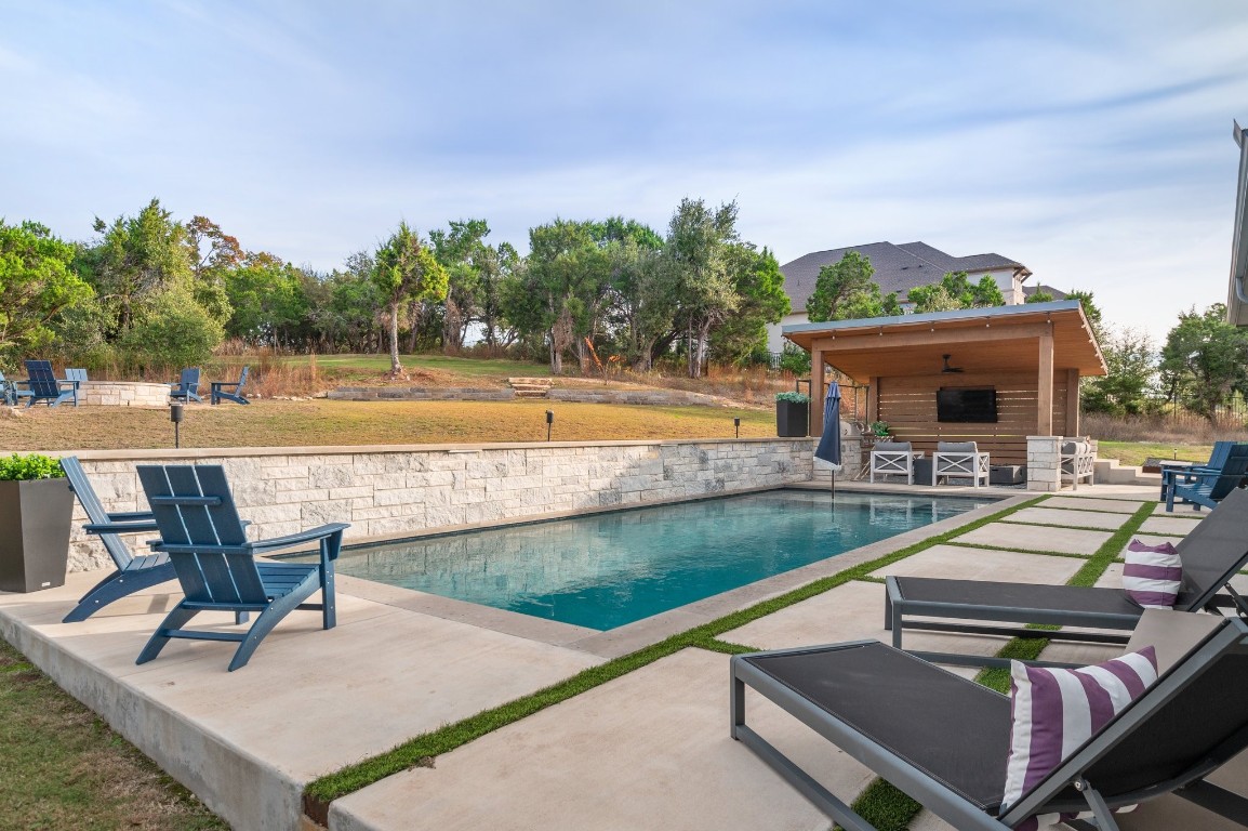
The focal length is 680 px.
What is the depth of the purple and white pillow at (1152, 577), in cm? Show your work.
Opposite edges: (1152, 544), (1152, 608)
Real size ≈ 27.7 cm
Size in the image = 608 - 544 = 64 px
Distance from the camera = focal length × real size / size in the image = 680 × 27.7 / 64 = 294.3 cm
